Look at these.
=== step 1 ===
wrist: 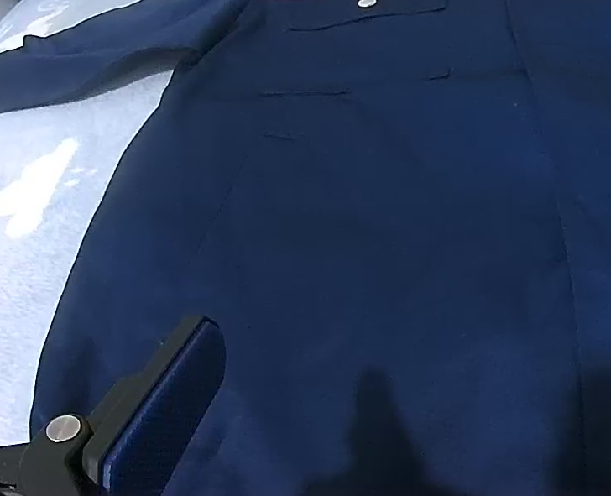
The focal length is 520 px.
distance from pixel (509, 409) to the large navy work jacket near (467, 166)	0.128 m
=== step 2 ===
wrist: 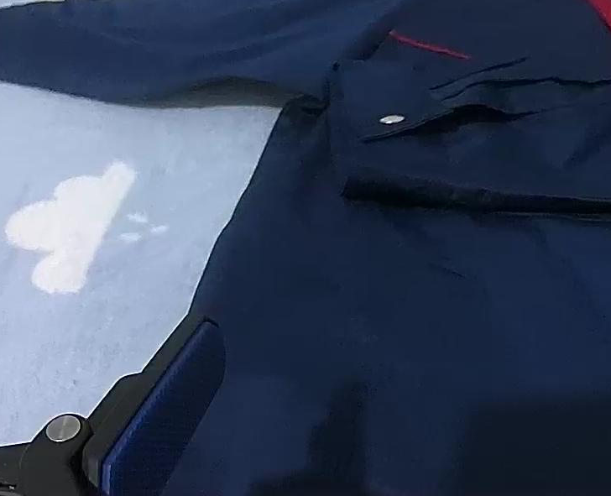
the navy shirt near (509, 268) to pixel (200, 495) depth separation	0.045 m
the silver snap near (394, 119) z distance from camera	0.284 m
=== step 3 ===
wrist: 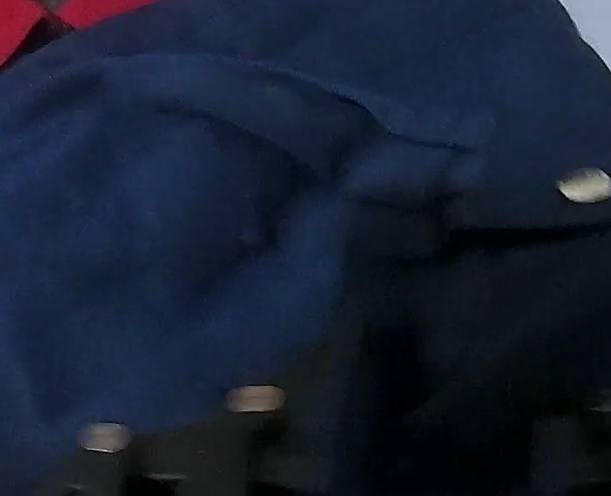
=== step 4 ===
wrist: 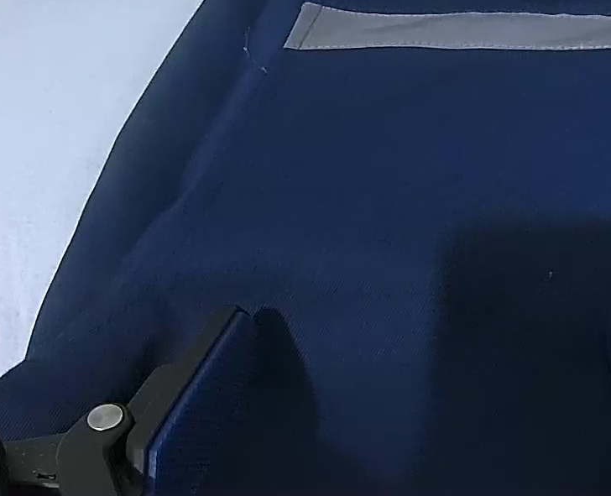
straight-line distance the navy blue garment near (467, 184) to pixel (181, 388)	0.086 m
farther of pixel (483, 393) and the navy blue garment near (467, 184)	the navy blue garment near (467, 184)
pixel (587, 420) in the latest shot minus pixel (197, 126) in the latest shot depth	-0.059 m
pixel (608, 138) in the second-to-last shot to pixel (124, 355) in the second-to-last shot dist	0.143 m
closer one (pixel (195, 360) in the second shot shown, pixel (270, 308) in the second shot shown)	pixel (195, 360) in the second shot shown
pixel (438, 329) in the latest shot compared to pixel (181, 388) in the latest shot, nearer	pixel (181, 388) in the latest shot
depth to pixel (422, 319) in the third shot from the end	0.220 m
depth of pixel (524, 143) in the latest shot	0.130 m
